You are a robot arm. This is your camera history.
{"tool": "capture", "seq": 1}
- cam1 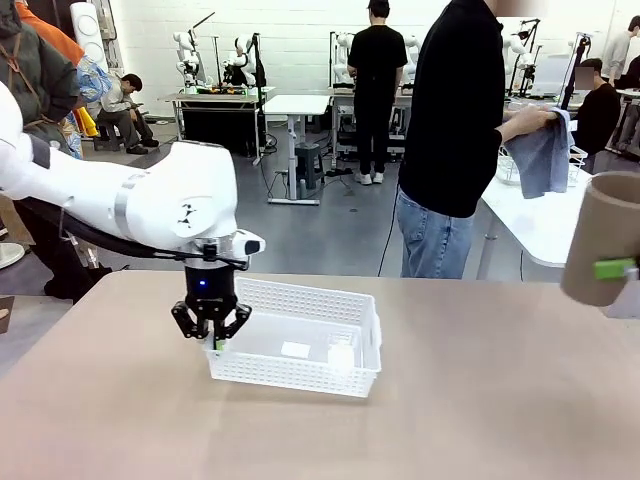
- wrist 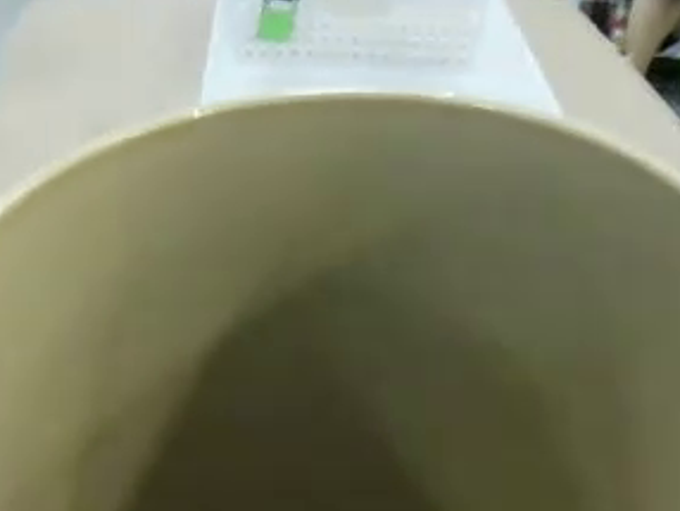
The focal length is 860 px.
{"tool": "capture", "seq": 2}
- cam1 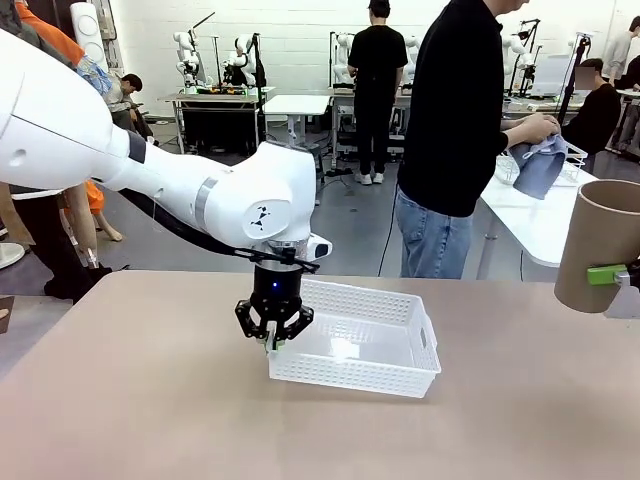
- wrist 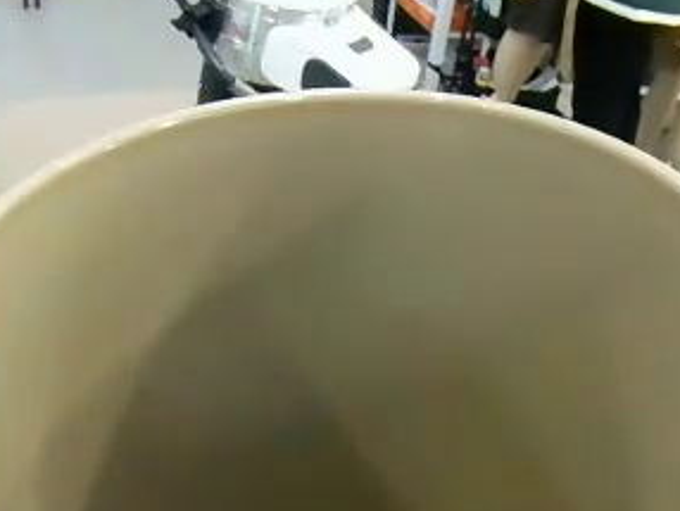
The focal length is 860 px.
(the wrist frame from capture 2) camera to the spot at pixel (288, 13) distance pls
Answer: 18.9 inches
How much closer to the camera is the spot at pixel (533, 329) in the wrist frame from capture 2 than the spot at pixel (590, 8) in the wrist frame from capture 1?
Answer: 106.8 inches
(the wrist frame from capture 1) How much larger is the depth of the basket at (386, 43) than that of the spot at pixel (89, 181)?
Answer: 24.5 inches
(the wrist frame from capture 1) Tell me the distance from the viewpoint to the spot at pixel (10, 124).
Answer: 24.9 inches
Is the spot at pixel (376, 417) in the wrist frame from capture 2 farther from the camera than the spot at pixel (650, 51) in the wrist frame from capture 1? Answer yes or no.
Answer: no
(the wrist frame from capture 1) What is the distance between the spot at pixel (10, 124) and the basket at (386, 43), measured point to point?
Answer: 12.3 inches
